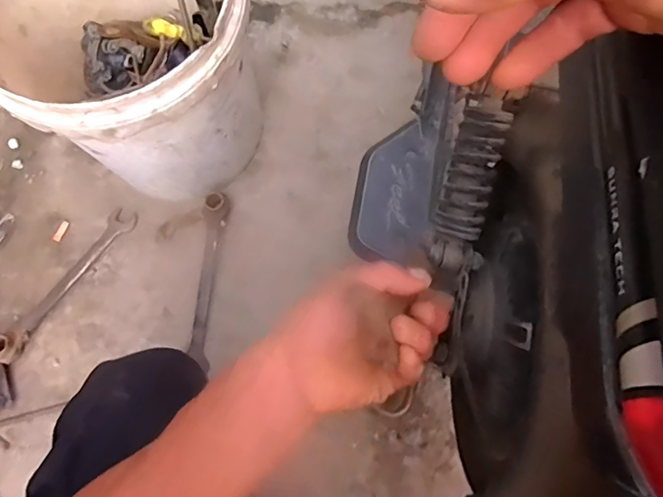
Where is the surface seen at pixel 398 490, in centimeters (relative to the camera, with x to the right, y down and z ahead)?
(8.9, 32.8, 74.3)

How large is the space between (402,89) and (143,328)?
1.852 ft

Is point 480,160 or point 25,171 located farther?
point 25,171

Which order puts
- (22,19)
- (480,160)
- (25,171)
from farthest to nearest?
(25,171), (22,19), (480,160)

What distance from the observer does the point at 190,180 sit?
0.744 meters

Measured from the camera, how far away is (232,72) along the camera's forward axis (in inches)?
23.39

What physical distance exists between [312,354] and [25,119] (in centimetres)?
39.6

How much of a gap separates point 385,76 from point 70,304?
24.84 inches

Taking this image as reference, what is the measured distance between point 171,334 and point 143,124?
363 millimetres

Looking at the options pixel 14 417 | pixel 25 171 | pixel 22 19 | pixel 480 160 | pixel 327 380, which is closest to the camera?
pixel 327 380

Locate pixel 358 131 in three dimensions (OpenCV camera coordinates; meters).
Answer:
(0.044, -0.199, 0.838)

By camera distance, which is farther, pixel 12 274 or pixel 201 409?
pixel 12 274

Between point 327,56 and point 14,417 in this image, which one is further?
point 327,56

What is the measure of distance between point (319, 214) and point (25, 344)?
18.93 inches

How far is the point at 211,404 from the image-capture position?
335 millimetres

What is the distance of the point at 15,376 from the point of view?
0.745 metres

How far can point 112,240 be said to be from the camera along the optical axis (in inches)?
31.52

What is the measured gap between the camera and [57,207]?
81.3 centimetres

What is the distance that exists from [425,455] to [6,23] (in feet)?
2.599

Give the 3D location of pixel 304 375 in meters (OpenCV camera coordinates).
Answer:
(-0.018, 0.077, 0.324)

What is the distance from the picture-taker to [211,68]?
503 millimetres

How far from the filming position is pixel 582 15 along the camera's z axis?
199 mm

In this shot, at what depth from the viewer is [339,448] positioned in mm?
742
